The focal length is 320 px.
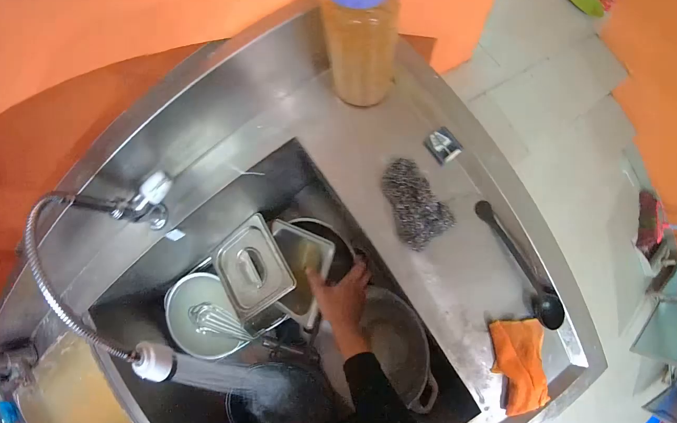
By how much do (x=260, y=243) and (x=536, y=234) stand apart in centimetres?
50.5

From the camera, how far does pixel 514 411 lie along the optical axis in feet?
1.16

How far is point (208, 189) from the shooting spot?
46.3cm

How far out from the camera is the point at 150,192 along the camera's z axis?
0.39m

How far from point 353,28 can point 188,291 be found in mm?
614

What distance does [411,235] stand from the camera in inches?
15.93

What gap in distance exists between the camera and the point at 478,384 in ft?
1.26

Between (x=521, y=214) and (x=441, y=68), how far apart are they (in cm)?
58.3

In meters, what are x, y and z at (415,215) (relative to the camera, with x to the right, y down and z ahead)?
(0.098, 0.004, 0.402)

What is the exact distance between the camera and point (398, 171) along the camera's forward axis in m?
0.43

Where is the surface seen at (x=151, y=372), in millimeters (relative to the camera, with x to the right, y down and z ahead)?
(-224, 186, 300)

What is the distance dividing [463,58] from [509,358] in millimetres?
767

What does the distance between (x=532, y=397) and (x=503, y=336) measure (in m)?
0.11

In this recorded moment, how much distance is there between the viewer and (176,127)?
435mm

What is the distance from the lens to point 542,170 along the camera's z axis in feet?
3.15

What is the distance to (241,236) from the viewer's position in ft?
2.15

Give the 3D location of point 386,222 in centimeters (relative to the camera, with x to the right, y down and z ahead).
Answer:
(6.4, 1.4, 42.9)

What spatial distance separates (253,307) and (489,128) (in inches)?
34.43
